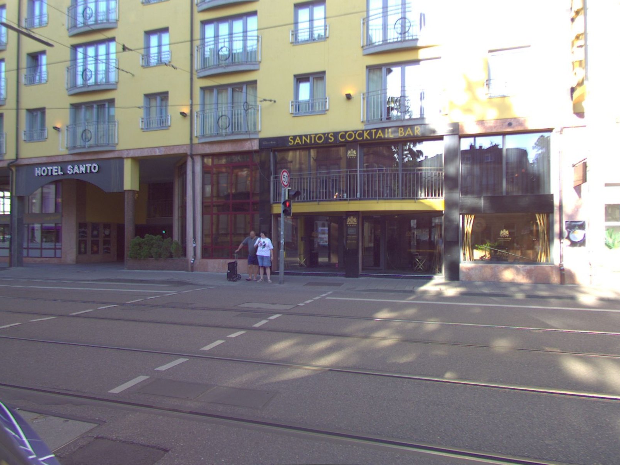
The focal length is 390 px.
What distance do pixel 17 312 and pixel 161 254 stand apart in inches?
351

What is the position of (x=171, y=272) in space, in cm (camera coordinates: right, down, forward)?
(-582, 162, 1649)

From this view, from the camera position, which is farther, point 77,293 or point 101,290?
point 101,290

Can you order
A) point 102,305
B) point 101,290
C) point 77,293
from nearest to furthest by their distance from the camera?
point 102,305, point 77,293, point 101,290

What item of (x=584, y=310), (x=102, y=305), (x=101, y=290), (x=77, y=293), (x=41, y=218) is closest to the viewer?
(x=584, y=310)

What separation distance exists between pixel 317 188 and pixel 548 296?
8.51 m

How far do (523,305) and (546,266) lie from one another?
4394 mm

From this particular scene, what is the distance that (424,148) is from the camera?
45.2ft

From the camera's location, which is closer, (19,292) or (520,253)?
(19,292)

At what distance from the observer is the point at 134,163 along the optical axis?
699 inches

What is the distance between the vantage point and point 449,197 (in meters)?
13.0

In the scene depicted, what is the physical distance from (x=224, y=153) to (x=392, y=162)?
6.86 m

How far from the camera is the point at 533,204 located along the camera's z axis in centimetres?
1244

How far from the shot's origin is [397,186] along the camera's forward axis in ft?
46.3

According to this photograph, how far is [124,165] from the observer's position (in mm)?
17623

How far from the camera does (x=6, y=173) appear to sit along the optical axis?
2233cm

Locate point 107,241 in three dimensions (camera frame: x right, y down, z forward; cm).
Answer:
(-1247, 55, 2429)

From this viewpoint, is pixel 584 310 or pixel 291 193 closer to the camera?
pixel 584 310

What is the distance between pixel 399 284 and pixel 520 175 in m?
5.52

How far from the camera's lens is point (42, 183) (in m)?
19.2

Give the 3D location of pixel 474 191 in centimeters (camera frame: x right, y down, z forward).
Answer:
(570, -139, 1320)

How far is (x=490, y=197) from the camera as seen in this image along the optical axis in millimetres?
12831

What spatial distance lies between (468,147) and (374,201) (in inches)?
148
